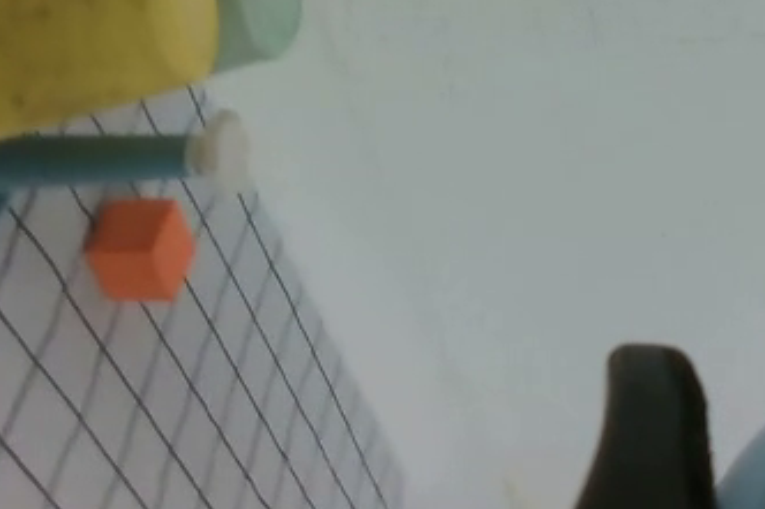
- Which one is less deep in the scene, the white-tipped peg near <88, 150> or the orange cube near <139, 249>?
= white-tipped peg
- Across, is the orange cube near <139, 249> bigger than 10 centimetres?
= Nope
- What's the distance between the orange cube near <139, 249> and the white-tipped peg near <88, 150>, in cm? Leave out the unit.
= 17.0
